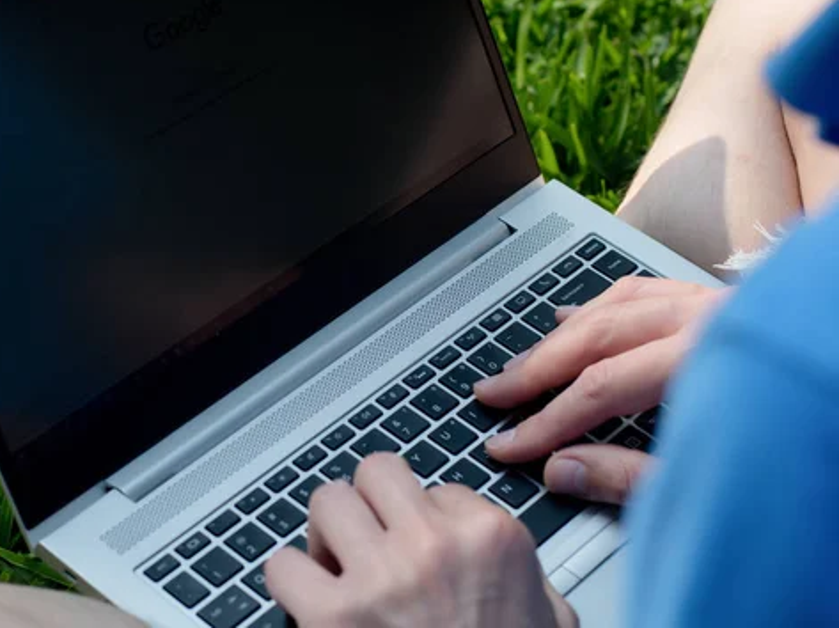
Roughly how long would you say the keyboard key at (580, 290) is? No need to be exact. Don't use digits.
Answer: one inch
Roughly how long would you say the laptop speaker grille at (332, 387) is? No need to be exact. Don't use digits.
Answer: ten inches
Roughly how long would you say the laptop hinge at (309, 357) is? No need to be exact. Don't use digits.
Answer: nine inches
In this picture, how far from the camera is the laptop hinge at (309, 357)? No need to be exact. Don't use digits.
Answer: thirty-nine inches
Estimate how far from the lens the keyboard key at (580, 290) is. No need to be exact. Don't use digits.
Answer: forty-one inches
